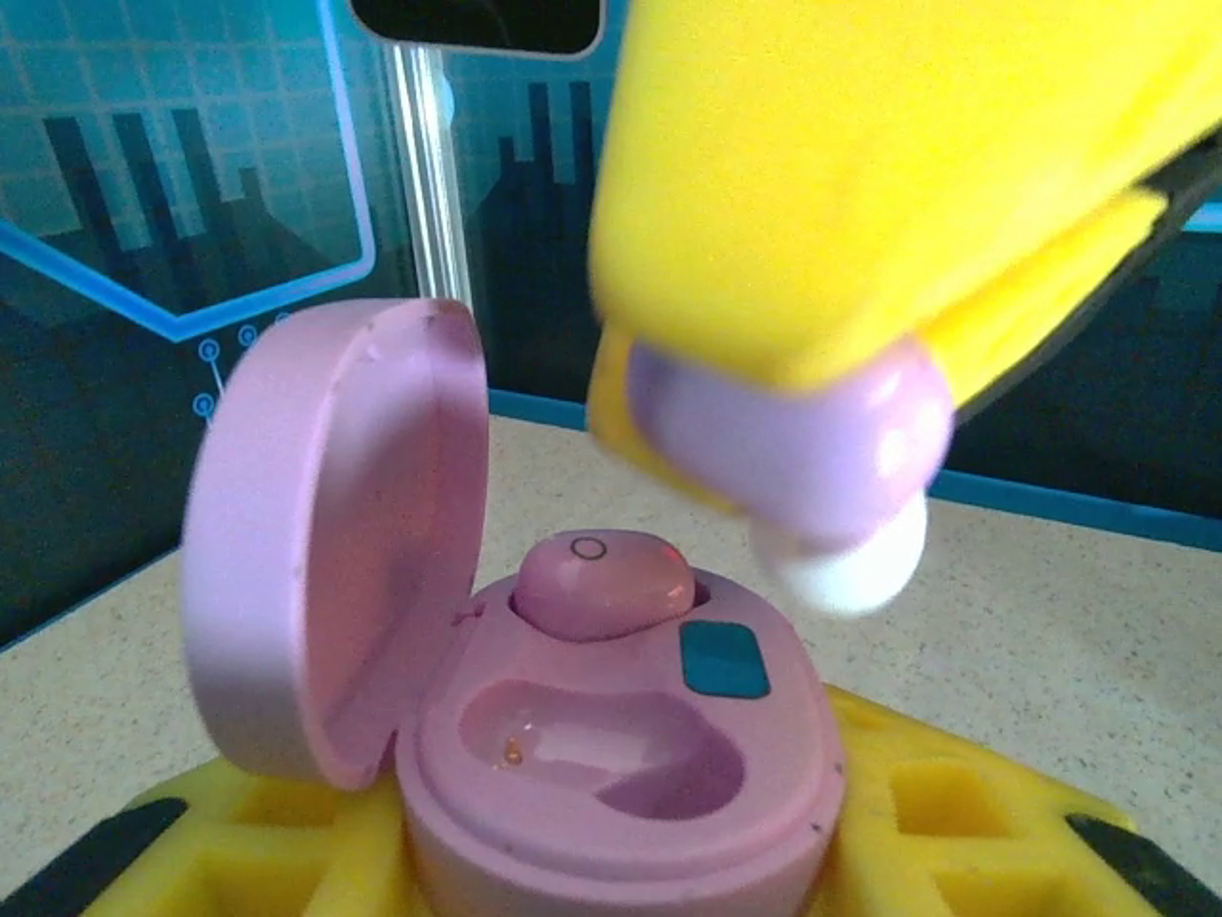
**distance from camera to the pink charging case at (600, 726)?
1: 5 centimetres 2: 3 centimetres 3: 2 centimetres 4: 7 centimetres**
4

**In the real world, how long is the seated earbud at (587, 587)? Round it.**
2 centimetres

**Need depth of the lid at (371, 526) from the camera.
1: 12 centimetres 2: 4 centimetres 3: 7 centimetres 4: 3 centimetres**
3

